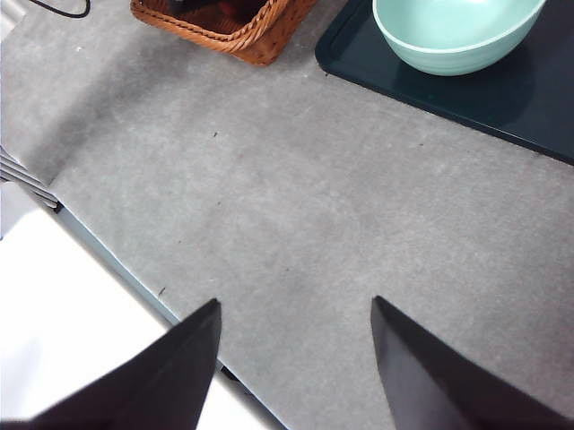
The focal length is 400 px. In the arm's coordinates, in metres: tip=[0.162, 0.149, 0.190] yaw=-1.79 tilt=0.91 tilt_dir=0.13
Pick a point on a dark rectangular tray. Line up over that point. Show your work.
Dark rectangular tray: at (517, 100)
Spot straight below the gripper: (398, 368)
Gap right in the picture ≈ 0.107 m
Gap up in the picture ≈ 0.182 m
Picture right, in the arm's axes = (cos(yaw), sin(yaw)) = (cos(-1.79), sin(-1.79)) = (-0.217, -0.976)
Picture up, in the arm's axes = (-sin(yaw), cos(yaw)) = (0.976, -0.217)
Move = gap right × picture right + gap up × picture up = 0.107 × (-0.217, -0.976) + 0.182 × (0.976, -0.217) = (0.154, -0.144) m
Goal = tip + move = (0.162, 0.149) + (0.154, -0.144) = (0.316, 0.005) m
Distance to move = √(0.154² + (-0.144)²) = 0.211 m
Lined up before the move (within 0.02 m)? 0.211 ≥ 0.02, so no
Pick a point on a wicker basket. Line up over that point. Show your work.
Wicker basket: at (257, 40)
Spot straight below the gripper: (398, 368)
Gap right in the picture ≈ -0.080 m
Gap up in the picture ≈ 0.261 m
Picture right, in the arm's axes = (cos(yaw), sin(yaw)) = (cos(-1.79), sin(-1.79)) = (-0.217, -0.976)
Picture up, in the arm's axes = (-sin(yaw), cos(yaw)) = (0.976, -0.217)
Move = gap right × picture right + gap up × picture up = -0.080 × (-0.217, -0.976) + 0.261 × (0.976, -0.217) = (0.272, 0.021) m
Goal = tip + move = (0.162, 0.149) + (0.272, 0.021) = (0.434, 0.170) m
Distance to move = √(0.272² + 0.021²) = 0.273 m
Lined up before the move (within 0.02 m)? 0.273 ≥ 0.02, so no
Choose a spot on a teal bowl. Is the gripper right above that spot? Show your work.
Teal bowl: at (447, 38)
Spot straight below the gripper: (398, 368)
Gap right in the picture ≈ 0.070 m
Gap up in the picture ≈ 0.256 m
Picture right, in the arm's axes = (cos(yaw), sin(yaw)) = (cos(-1.79), sin(-1.79)) = (-0.217, -0.976)
Picture up, in the arm's axes = (-sin(yaw), cos(yaw)) = (0.976, -0.217)
Move = gap right × picture right + gap up × picture up = 0.070 × (-0.217, -0.976) + 0.256 × (0.976, -0.217) = (0.235, -0.124) m
Goal = tip + move = (0.162, 0.149) + (0.235, -0.124) = (0.397, 0.025) m
Distance to move = √(0.235² + (-0.124)²) = 0.266 m
Lined up (within 0.02 m)? 0.266 ≥ 0.02, so no
